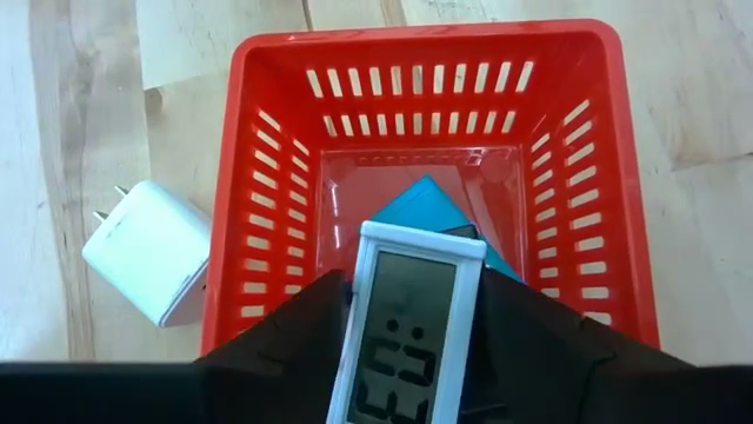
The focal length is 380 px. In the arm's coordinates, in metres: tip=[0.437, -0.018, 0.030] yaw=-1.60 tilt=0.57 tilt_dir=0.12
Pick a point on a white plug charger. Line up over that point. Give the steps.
White plug charger: at (148, 265)
Spot straight below the gripper: (415, 281)
Gap right in the picture ~ -0.094 m
Gap up in the picture ~ 0.007 m
Picture right, in the arm's axes = (cos(yaw), sin(yaw)) = (cos(-1.60), sin(-1.60)) = (-0.029, -1.000)
Picture up, in the arm's axes = (-sin(yaw), cos(yaw)) = (1.000, -0.029)
Move = gap right * picture right + gap up * picture up = -0.094 * (-0.029, -1.000) + 0.007 * (1.000, -0.029) = (0.010, 0.094) m
Goal = tip + move = (0.437, -0.018) + (0.010, 0.094) = (0.447, 0.076) m
Length of the move = sqrt(0.010**2 + 0.094**2) = 0.095 m
Already lined up (within 0.02 m)? 0.095 >= 0.02, so no
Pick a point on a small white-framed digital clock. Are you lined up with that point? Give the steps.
Small white-framed digital clock: at (405, 330)
Spot straight below the gripper: (415, 281)
Gap right in the picture ~ -0.004 m
Gap up in the picture ~ -0.013 m
Picture right, in the arm's axes = (cos(yaw), sin(yaw)) = (cos(-1.60), sin(-1.60)) = (-0.029, -1.000)
Picture up, in the arm's axes = (-sin(yaw), cos(yaw)) = (1.000, -0.029)
Move = gap right * picture right + gap up * picture up = -0.004 * (-0.029, -1.000) + (-0.013) * (1.000, -0.029) = (-0.013, 0.004) m
Goal = tip + move = (0.437, -0.018) + (-0.013, 0.004) = (0.424, -0.014) m
Length of the move = sqrt((-0.013)**2 + 0.004**2) = 0.014 m
Lined up (within 0.02 m)? 0.014 < 0.02, so yes
